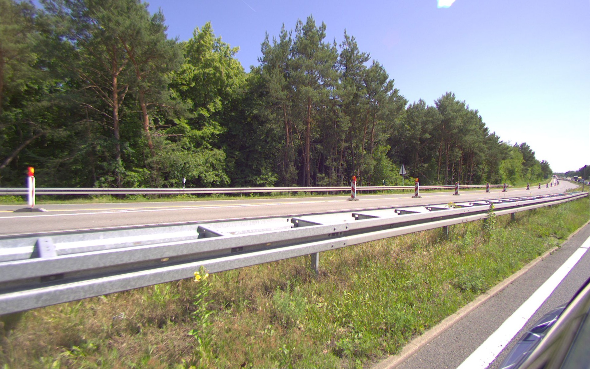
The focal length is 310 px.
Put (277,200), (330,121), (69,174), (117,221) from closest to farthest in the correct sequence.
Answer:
1. (117,221)
2. (277,200)
3. (69,174)
4. (330,121)

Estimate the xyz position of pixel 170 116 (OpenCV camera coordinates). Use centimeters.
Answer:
(-964, -495, 2444)

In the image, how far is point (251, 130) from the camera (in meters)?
31.8

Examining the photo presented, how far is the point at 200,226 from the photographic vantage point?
7.48 metres

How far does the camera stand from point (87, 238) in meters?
5.73

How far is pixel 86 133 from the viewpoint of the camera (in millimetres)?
22157

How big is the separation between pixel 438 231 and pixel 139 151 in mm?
22349

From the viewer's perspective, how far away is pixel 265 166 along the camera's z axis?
97.4ft

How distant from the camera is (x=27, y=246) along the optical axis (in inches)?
196

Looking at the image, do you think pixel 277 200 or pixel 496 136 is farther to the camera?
pixel 496 136

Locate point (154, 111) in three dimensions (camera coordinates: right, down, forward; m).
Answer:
(-11.84, -5.81, 26.36)

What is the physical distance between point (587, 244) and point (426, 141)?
46691mm

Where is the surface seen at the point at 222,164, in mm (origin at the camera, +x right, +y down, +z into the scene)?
(-6212, -1388, 27535)

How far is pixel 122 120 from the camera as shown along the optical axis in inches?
1085

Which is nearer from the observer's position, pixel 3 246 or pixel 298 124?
pixel 3 246

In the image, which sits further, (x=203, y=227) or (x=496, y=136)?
(x=496, y=136)

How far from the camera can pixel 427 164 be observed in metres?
45.5

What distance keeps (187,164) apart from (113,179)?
20.6 ft

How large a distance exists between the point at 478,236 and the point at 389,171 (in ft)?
104

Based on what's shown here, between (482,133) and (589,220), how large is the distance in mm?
46784

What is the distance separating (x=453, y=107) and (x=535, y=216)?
42301mm

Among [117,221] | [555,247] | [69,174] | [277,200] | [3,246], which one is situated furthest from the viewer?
[69,174]

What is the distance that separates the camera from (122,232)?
6.39m
